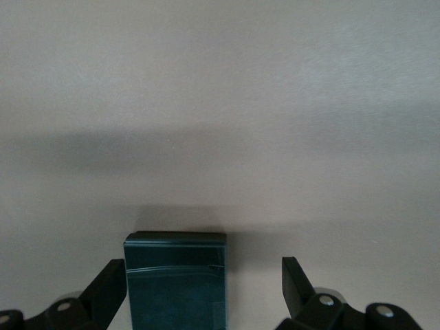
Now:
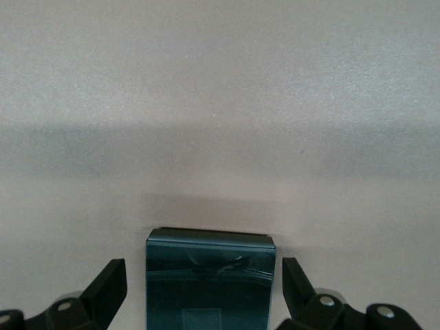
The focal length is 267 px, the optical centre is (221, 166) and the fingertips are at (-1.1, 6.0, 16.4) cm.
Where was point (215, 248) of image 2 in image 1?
[180, 247]
